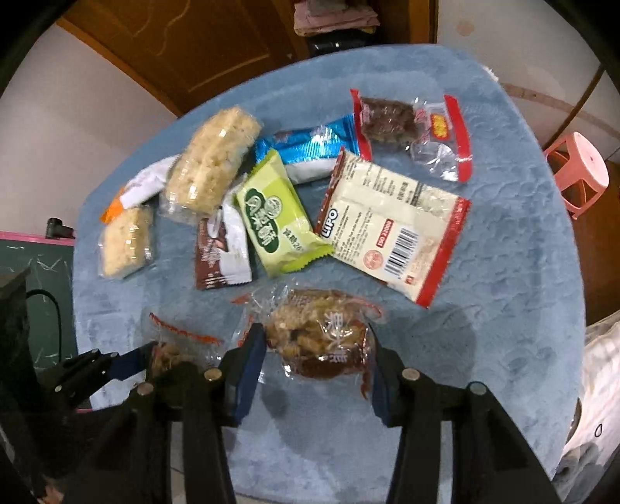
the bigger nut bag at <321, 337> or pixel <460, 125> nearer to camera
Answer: That would be the bigger nut bag at <321, 337>.
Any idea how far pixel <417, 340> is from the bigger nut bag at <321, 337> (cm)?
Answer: About 6.6 centimeters, straight-line.
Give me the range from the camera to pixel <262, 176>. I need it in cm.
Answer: Its depth is about 13.6 centimeters.
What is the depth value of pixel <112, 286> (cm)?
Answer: Roughly 21.4 centimeters from the viewpoint.
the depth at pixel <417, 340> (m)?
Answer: I'd estimate 0.126 meters.
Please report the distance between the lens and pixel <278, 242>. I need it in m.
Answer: Somewhere near 0.135 meters.
